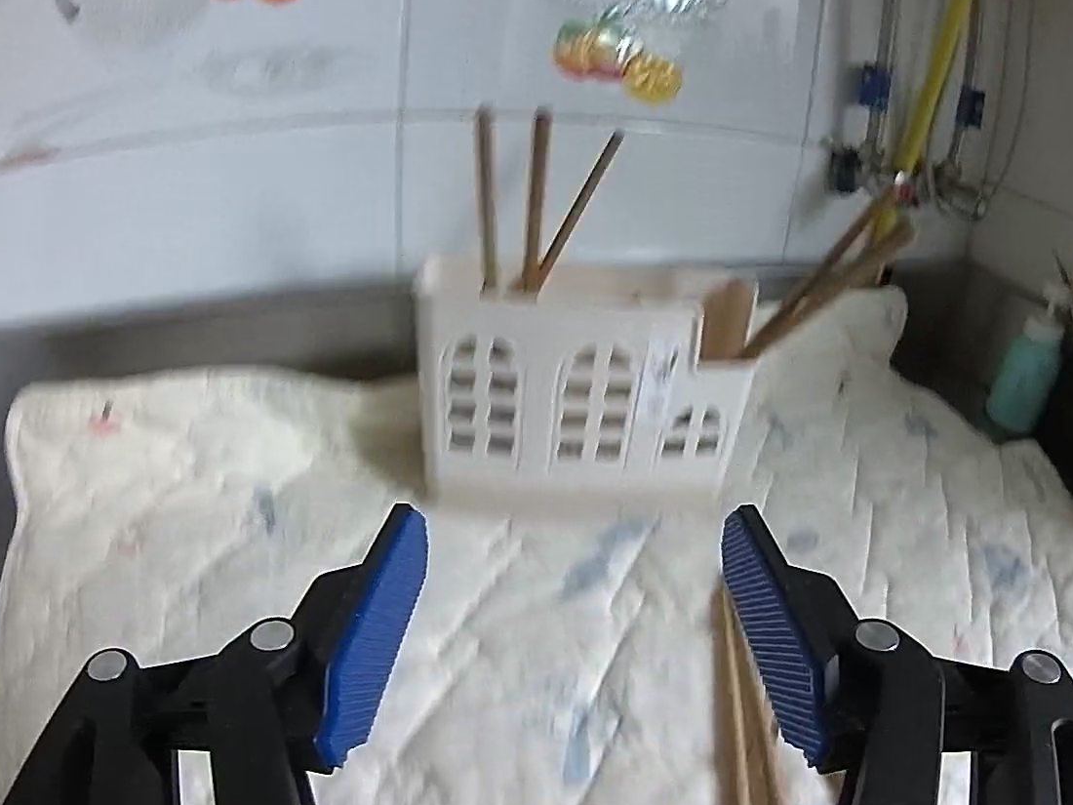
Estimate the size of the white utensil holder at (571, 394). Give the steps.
Actual size ≈ 18.6 cm
Opposite edges: (420, 378), (748, 395)
Apparent size = sqrt((748 - 420)^2 + (395 - 378)^2) = 328 px
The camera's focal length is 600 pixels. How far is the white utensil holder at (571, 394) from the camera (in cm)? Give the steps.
Depth = focal length * actual size / apparent size = 600 * 18.6 / 328 = 34.0 cm
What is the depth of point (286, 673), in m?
0.07
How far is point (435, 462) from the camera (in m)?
0.34
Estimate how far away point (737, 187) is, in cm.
46.3
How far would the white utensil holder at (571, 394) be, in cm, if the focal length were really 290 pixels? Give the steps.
Depth = focal length * actual size / apparent size = 290 * 18.6 / 328 = 16.4 cm
